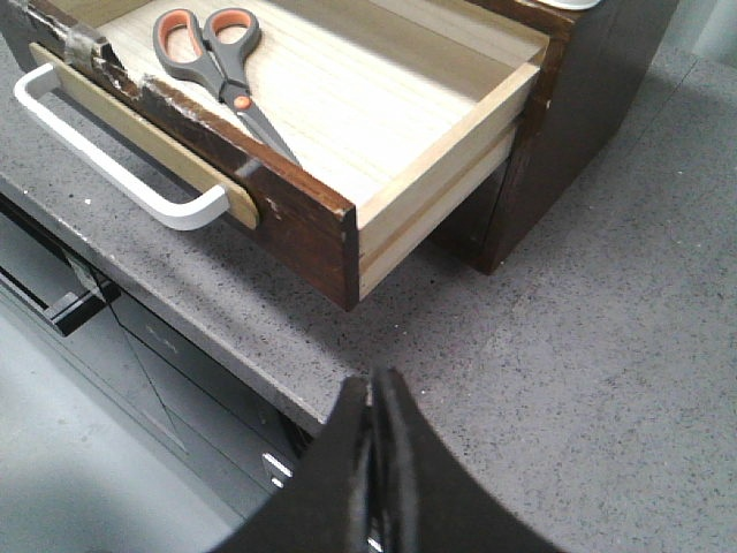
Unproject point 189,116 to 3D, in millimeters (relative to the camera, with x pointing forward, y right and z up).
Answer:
(275, -85, 71)

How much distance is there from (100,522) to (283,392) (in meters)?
0.89

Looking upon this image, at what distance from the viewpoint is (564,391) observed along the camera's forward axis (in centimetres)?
38.6

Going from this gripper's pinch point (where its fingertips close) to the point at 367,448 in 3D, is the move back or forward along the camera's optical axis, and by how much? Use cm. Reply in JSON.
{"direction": "back", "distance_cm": 2.9}

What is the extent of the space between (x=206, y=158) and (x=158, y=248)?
0.613ft

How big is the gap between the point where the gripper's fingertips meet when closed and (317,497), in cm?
4.5

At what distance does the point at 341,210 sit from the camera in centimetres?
23.8

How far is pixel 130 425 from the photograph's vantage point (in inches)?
46.12

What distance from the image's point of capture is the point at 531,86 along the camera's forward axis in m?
0.32

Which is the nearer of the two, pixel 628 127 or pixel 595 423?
pixel 595 423

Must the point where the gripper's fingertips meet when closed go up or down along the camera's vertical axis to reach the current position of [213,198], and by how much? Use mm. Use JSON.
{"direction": "up", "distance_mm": 64}

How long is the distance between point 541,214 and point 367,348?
194mm

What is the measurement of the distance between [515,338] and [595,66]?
7.43 inches

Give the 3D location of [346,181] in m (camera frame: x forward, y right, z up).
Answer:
(0.336, -0.011, 0.049)

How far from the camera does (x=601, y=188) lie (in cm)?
51.6

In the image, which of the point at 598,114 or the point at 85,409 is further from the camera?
the point at 85,409

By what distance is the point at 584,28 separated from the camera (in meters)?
0.30

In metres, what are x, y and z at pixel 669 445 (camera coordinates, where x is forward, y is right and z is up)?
(0.365, 0.194, -0.116)

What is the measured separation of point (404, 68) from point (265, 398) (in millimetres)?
258

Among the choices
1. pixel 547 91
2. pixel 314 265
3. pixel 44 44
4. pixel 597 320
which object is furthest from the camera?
pixel 597 320

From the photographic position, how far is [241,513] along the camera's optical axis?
1035mm

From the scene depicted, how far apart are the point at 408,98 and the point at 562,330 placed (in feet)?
0.66

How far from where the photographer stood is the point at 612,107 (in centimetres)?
47.6

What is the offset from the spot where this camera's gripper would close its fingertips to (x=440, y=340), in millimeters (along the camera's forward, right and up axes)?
(291, 51, -24)

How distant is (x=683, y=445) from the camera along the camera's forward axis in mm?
366

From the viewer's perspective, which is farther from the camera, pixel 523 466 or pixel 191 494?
pixel 191 494

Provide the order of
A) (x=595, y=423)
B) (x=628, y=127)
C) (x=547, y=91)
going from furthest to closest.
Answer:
(x=628, y=127) > (x=595, y=423) > (x=547, y=91)
